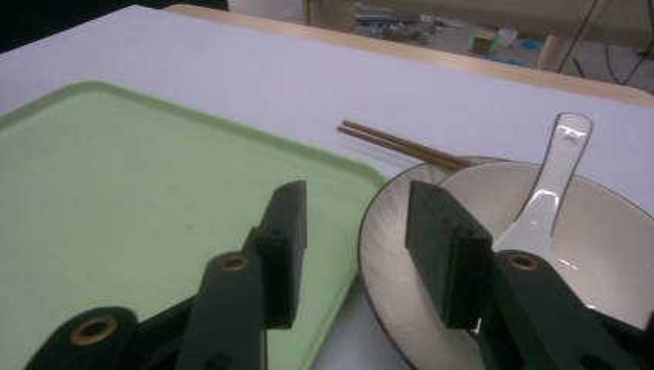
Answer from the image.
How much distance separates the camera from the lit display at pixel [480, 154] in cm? not in frame
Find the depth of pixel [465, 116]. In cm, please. approximately 34.2cm
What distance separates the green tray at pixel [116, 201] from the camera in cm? approximately 26.1cm
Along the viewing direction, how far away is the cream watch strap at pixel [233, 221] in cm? no cream watch strap visible
